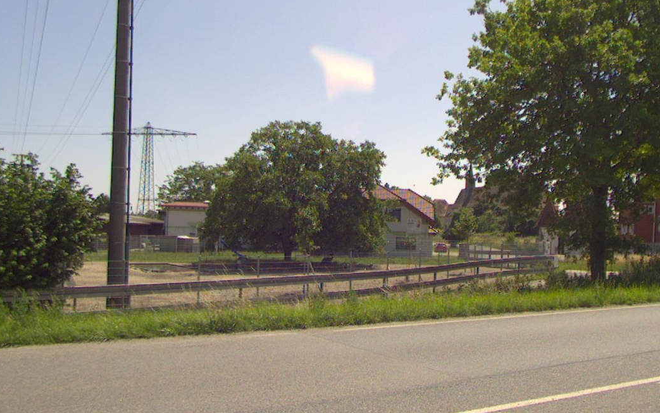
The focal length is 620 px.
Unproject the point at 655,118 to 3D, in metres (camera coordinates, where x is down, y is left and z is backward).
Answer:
(-2.64, -10.21, -19.81)

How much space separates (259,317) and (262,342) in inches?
56.9

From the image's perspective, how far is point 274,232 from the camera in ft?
154

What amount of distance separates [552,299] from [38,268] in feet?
41.7

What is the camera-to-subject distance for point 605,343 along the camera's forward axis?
351 inches

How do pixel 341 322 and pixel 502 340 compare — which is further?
pixel 341 322

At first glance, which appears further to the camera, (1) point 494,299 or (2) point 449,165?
(2) point 449,165

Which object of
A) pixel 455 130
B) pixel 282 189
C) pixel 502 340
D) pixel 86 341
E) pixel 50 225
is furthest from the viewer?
pixel 282 189

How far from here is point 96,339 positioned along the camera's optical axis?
813cm

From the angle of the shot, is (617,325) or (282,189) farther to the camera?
(282,189)

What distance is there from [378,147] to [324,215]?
7.72m

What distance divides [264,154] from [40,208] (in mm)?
38587

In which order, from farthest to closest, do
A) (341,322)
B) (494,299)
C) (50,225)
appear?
(50,225) → (494,299) → (341,322)

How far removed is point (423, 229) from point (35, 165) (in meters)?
49.2

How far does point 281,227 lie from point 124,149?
2754 centimetres

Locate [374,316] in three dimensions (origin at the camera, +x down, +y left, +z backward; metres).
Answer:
(1.84, -0.78, -10.80)

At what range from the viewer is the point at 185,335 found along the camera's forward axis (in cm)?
873

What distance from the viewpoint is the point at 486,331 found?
384 inches

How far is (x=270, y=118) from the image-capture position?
5140cm

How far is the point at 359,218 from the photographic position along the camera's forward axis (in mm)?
46119

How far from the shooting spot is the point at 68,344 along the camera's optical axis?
7.94 metres

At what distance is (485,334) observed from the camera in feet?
30.7

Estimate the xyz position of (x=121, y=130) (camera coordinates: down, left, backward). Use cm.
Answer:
(-216, 618, -1852)
